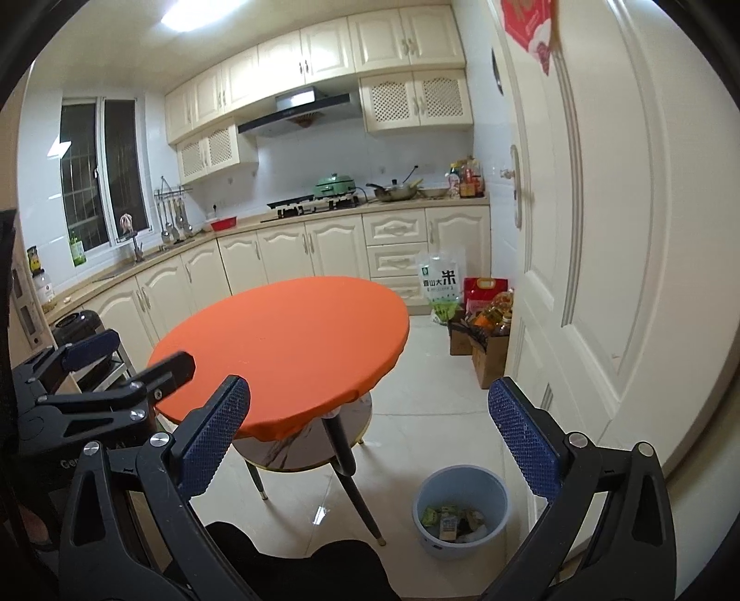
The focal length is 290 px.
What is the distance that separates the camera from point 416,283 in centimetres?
186.3

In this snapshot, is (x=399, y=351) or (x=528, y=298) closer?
(x=399, y=351)

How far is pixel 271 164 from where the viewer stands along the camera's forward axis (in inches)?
86.98

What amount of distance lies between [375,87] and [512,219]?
4.324ft

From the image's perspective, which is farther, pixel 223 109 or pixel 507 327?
pixel 223 109

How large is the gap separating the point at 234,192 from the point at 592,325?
276.0 centimetres

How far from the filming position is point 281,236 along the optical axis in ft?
6.225

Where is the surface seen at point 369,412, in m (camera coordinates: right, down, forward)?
(0.005, 0.265, 0.612)

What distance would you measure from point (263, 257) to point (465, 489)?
6.196 feet

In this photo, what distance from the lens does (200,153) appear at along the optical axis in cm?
194.2

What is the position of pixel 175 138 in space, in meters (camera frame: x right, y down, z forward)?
(-1.677, -1.383, 1.795)

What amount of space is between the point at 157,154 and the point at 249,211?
106.7 centimetres

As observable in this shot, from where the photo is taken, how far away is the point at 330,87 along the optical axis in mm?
1667

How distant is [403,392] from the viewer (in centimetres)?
129.0

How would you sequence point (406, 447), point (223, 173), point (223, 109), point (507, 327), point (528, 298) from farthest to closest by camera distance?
1. point (223, 173)
2. point (223, 109)
3. point (507, 327)
4. point (406, 447)
5. point (528, 298)

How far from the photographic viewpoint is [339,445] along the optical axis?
0.395 m

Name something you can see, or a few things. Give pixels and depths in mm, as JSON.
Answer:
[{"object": "rice bag", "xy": [439, 282], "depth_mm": 1720}]

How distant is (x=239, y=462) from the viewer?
37.36 inches
